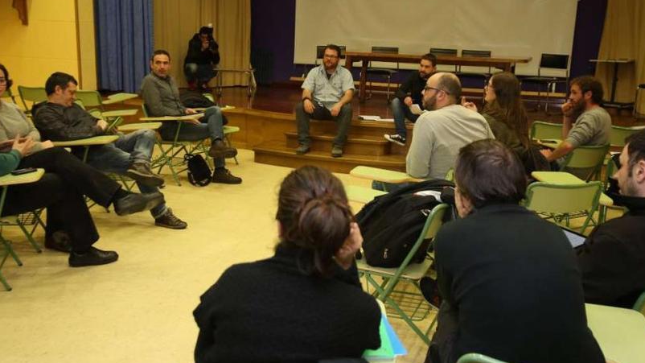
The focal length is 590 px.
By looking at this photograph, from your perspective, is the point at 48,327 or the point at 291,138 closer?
the point at 48,327

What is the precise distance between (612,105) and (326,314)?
9354mm

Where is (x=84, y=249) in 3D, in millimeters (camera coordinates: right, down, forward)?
(-1349, 384, 3342)

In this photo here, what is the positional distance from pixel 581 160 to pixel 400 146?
2.62 metres

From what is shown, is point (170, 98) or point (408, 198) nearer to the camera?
point (408, 198)

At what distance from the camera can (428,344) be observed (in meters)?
2.55

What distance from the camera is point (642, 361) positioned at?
5.29 feet

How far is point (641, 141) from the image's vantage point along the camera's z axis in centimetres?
203

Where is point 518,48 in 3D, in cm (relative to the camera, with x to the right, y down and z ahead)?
(335, -227, 1001)

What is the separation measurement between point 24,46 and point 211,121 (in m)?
3.34

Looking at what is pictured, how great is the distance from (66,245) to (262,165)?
114 inches

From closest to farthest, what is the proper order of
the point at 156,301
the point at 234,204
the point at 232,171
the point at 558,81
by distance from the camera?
the point at 156,301, the point at 234,204, the point at 232,171, the point at 558,81

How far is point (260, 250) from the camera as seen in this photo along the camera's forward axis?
3.75 metres

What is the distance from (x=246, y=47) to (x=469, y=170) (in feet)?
32.1

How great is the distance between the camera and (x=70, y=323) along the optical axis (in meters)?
2.70

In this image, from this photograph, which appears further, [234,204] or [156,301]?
[234,204]

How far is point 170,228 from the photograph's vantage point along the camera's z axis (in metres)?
4.07

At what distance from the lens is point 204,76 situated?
910 centimetres

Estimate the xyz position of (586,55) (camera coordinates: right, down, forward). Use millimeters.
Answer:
(4495, -2134, 9960)

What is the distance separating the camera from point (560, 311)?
1392 mm

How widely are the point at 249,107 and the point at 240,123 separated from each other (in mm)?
371

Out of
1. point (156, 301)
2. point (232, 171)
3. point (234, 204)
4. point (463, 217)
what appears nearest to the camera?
point (463, 217)

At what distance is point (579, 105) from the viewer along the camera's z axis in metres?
4.24
